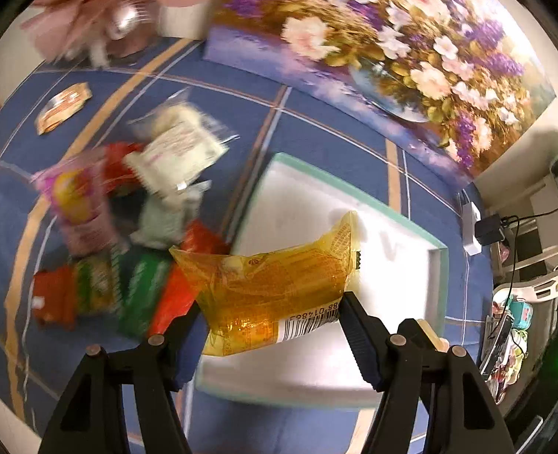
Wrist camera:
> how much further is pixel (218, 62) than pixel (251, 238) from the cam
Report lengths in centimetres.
~8.2 cm
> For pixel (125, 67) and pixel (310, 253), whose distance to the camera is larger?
pixel (125, 67)
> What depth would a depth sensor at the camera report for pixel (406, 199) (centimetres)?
~32.4 cm
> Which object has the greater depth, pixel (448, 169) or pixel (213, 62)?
pixel (448, 169)
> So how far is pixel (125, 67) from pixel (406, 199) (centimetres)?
~52.2 cm
